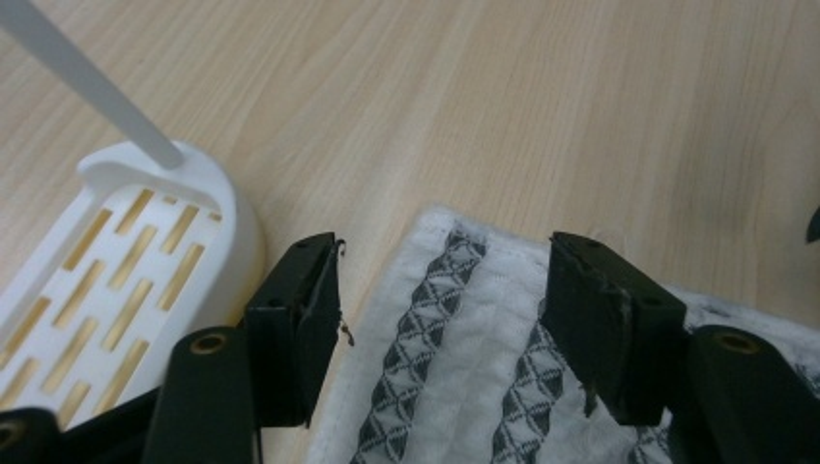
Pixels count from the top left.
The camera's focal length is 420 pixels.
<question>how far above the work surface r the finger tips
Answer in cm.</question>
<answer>The drop is 2.5 centimeters.</answer>
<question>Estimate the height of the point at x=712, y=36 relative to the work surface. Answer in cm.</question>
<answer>It's 0.0 centimeters up.</answer>
